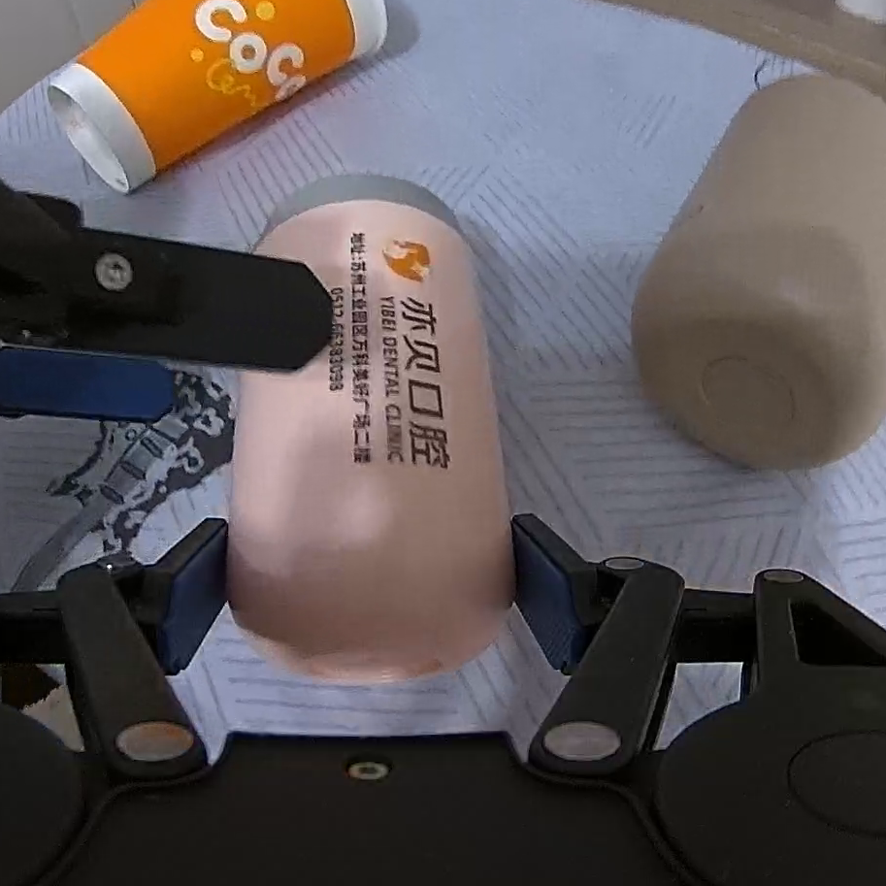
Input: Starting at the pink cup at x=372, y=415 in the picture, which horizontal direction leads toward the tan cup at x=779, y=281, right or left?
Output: right
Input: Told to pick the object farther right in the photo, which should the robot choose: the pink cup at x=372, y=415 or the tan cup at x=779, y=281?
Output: the tan cup
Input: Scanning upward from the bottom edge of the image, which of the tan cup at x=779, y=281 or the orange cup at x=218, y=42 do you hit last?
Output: the orange cup
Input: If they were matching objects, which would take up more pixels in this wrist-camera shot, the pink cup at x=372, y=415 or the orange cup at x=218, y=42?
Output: the pink cup
